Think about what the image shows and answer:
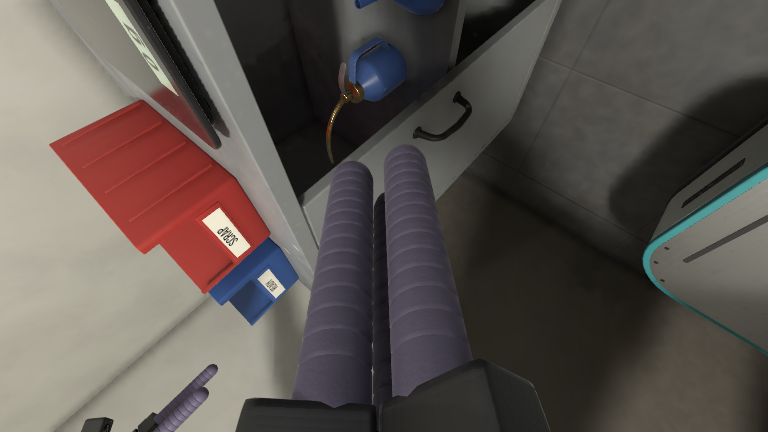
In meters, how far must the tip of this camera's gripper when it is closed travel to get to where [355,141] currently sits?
0.784

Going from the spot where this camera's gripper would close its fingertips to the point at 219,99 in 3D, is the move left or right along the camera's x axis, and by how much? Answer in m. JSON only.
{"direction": "left", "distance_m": 0.116}

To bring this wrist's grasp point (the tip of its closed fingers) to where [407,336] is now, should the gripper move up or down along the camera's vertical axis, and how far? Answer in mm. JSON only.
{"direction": "down", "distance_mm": 42}

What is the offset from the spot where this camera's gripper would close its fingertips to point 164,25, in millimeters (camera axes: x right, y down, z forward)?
(-137, -102, 63)

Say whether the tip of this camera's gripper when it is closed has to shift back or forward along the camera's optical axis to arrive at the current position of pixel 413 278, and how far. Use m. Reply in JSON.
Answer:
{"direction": "back", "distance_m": 0.065}

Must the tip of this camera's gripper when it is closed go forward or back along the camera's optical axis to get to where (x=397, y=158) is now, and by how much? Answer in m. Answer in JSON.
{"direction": "back", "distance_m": 0.023}

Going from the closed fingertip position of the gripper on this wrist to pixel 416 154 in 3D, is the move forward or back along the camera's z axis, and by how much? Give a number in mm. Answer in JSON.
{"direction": "back", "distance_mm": 20}

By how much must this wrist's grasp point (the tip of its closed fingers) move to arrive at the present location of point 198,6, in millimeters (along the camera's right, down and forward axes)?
(-105, -101, 44)

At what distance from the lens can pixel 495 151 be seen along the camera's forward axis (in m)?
1.162

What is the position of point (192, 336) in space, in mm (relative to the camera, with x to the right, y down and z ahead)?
(-599, 377, 1013)

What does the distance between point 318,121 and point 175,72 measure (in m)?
0.783

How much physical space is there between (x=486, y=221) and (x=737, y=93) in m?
0.704

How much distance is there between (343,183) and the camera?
0.116m

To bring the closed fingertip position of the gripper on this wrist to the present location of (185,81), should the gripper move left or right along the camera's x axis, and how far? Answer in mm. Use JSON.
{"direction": "left", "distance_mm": 135}

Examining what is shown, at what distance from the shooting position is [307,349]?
2.78 inches

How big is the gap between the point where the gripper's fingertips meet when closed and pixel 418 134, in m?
0.379

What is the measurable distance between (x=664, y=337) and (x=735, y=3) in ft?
2.917

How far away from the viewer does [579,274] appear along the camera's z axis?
3.609ft

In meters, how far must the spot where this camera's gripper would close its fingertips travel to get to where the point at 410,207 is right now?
0.049

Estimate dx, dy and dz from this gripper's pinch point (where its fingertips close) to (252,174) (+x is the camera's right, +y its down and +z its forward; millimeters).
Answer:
(-129, -23, 180)
